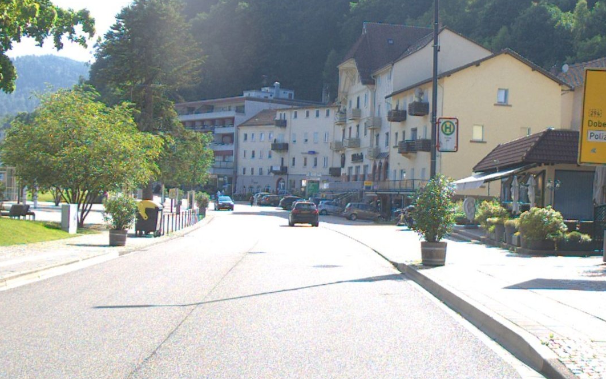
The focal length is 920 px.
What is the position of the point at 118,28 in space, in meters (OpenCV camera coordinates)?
(-14.63, -12.12, 74.19)

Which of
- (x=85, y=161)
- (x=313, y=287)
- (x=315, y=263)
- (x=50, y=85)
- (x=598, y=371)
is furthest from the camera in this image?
(x=50, y=85)

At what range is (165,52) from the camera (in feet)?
245

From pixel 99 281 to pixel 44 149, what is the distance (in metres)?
26.4

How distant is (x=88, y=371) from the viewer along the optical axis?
27.4 feet

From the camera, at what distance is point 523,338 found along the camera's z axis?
9549 millimetres

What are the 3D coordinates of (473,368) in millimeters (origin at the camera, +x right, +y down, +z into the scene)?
(1585, 1587, 8489)

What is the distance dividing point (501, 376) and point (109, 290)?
30.8ft

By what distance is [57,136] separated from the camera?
147 feet

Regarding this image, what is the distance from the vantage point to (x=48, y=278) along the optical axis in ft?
60.8

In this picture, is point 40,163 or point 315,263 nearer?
point 315,263

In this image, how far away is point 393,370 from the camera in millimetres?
8465

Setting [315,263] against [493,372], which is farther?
[315,263]

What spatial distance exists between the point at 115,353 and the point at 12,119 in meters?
35.1

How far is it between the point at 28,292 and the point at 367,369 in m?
8.95

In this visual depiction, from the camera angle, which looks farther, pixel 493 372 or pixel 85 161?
pixel 85 161

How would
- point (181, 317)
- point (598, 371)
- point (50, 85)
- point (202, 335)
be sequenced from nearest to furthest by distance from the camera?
point (598, 371), point (202, 335), point (181, 317), point (50, 85)

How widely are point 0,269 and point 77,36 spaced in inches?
787

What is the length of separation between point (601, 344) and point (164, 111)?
67.9m

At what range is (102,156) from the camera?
39.6m

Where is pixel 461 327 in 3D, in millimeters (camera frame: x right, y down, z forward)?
(1957, 1627, 11268)

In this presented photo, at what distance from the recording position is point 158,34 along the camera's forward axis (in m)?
72.2

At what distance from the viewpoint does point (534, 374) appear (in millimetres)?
8220
